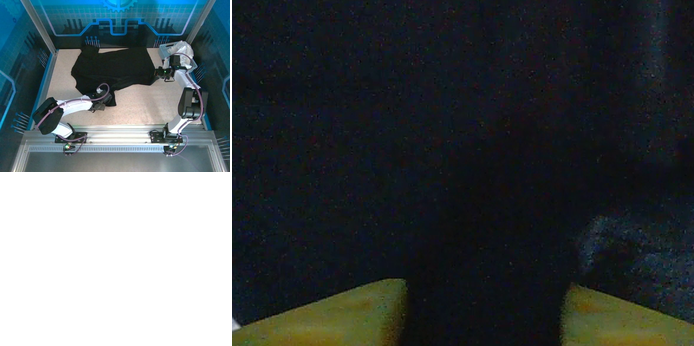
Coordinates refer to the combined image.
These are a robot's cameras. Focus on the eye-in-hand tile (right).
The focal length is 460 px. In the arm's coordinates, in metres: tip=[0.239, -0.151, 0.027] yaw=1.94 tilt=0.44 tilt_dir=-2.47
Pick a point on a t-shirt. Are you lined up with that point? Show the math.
T-shirt: pixel (479, 208)
Spot straight below the gripper: (476, 295)
Offset right in the image ≈ 0.000 m
Offset up in the image ≈ 0.017 m
Image right, in the arm's axes = (cos(yaw), sin(yaw)) = (cos(1.94), sin(1.94)) = (-0.361, 0.933)
Image up, in the arm's axes = (-sin(yaw), cos(yaw)) = (-0.933, -0.361)
Move = offset right × image right + offset up × image up = 0.000 × (-0.361, 0.933) + 0.017 × (-0.933, -0.361) = (-0.016, -0.006) m
Target = tip + move = (0.239, -0.151) + (-0.016, -0.006) = (0.223, -0.157) m
Length of the move = √((-0.016)² + (-0.006)²) = 0.017 m
Lined up (within 0.02 m)? 0.017 < 0.02, so yes
